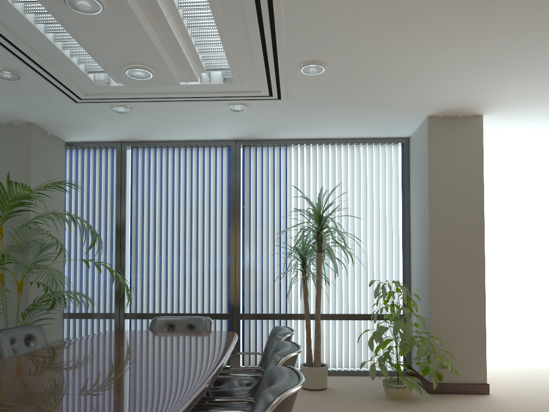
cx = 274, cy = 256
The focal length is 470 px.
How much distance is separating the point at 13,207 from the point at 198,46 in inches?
98.1

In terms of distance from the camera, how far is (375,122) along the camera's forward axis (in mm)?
5453

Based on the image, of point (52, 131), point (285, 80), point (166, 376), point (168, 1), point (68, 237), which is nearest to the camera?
point (166, 376)

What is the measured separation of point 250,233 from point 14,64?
10.7 ft

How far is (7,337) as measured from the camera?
3.73m

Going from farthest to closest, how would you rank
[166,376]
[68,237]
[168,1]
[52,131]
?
[68,237] > [52,131] > [168,1] > [166,376]

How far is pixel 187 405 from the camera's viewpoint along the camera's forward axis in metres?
2.06

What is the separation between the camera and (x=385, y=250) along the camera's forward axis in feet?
20.1

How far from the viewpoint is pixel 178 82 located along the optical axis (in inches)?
151

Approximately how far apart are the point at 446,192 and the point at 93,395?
427cm

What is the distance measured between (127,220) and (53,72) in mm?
2493

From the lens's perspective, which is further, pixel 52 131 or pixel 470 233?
pixel 52 131

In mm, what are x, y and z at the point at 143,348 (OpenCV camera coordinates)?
(-970, 685, 3499)

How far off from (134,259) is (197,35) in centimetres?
349

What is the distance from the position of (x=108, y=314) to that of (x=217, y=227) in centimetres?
182

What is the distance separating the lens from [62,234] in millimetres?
6146

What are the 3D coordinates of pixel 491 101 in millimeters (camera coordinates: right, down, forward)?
(2195, -1564, 4785)

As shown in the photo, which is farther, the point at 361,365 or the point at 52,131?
the point at 52,131

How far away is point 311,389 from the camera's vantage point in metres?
5.25

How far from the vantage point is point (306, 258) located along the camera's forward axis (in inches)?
200

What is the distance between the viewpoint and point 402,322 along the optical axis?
15.6 feet

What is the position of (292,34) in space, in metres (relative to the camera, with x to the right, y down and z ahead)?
(0.13, -1.61, 3.42)

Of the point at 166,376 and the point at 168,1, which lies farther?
the point at 168,1
